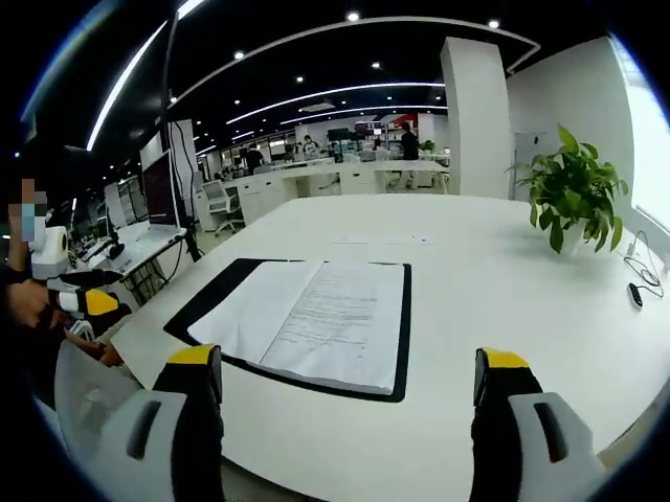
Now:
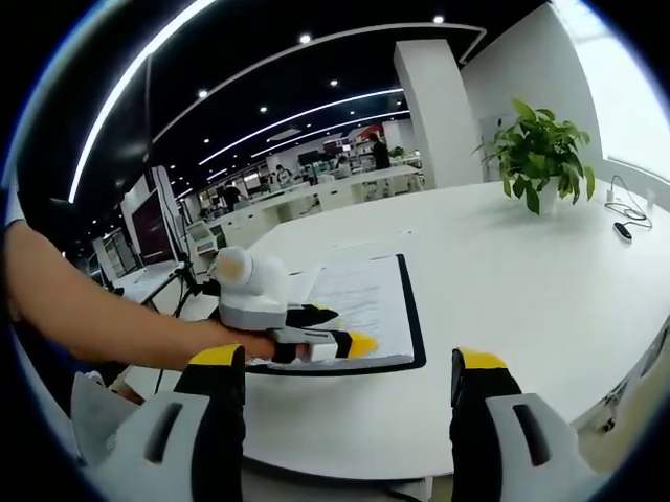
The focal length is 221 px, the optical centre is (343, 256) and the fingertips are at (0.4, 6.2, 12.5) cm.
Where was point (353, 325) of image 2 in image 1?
[339, 339]
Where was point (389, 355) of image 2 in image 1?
[368, 384]
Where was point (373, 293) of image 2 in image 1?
[369, 306]
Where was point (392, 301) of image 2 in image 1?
[386, 320]
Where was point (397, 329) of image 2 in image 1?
[382, 355]
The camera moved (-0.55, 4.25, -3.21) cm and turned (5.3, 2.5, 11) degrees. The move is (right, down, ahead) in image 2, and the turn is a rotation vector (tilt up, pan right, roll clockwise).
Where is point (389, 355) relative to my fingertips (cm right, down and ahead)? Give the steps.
In image 1: (368, 384)
Lens distortion: too large to triangulate
Estimated depth ≈ 25.2 cm
Right of the camera ≈ 5.7 cm
Down from the camera ≈ 12.3 cm
Offset = (right, down, depth) - fingertips = (5.7, 12.3, 25.2) - (0.4, 6.2, 12.5) = (5.3, 6.1, 12.7) cm
Would the fingertips close on that exact spot? no
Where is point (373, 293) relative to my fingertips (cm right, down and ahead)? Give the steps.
In image 1: (369, 306)
Lens distortion: small
With the camera's turn undone = (369, 306) rotated by (-5.3, -2.5, -11) degrees = (371, 322)
Disparity in y = 322 - 293 = 29 px
Pixels from centre = 322 - 256 = 66 px
Depth = (focal length · move down - pixels from centre · move ahead) / disparity = (221 · 4.25 - 66 · (-3.21)) / 29 = (939.25 - (-211.86)) / 29 = 1151.11 / 29 = 39.7 cm
Right of the camera = (x - centre x) · depth / focal length = (373 - 343) · 39.7 / 221 = 5.4 cm
Down from the camera = (y - centre y) · depth / focal length = (293 - 256) · 39.7 / 221 = 6.6 cm
Offset = (right, down, depth) - fingertips = (5.4, 6.6, 39.7) - (0.4, 6.2, 12.5) = (5.0, 0.4, 27.2) cm
Would the fingertips close on that exact spot? no
